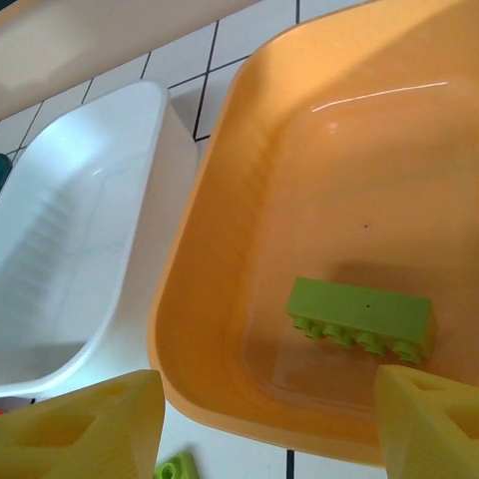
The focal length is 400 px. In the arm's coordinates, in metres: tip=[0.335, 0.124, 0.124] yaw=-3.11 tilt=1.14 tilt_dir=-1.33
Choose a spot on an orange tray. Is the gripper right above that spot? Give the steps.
Orange tray: at (381, 154)
Where the gripper would land: (329, 428)
Gap right in the picture: about 0.039 m
Gap up in the picture: about 0.168 m
Picture right, in the arm's axes = (cos(yaw), sin(yaw)) = (cos(-3.11), sin(-3.11)) = (-1.000, -0.032)
Picture up, in the arm's axes = (-sin(yaw), cos(yaw)) = (0.032, -1.000)
Move = gap right * picture right + gap up * picture up = 0.039 * (-1.000, -0.032) + 0.168 * (0.032, -1.000) = (-0.034, -0.169) m
Goal = tip + move = (0.335, 0.124) + (-0.034, -0.169) = (0.301, -0.045) m
Length of the move = sqrt((-0.034)^2 + (-0.169)^2) = 0.172 m
Lined up (within 0.02 m)? 0.172 >= 0.02, so no
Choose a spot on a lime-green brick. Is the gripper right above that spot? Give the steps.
Lime-green brick: at (379, 319)
Where the gripper would land: (329, 428)
Gap right in the picture: about 0.019 m
Gap up in the picture: about 0.046 m
Picture right, in the arm's axes = (cos(yaw), sin(yaw)) = (cos(-3.11), sin(-3.11)) = (-1.000, -0.032)
Picture up, in the arm's axes = (-sin(yaw), cos(yaw)) = (0.032, -1.000)
Move = gap right * picture right + gap up * picture up = 0.019 * (-1.000, -0.032) + 0.046 * (0.032, -1.000) = (-0.018, -0.047) m
Goal = tip + move = (0.335, 0.124) + (-0.018, -0.047) = (0.317, 0.077) m
Length of the move = sqrt((-0.018)^2 + (-0.047)^2) = 0.050 m
Lined up (within 0.02 m)? 0.050 >= 0.02, so no
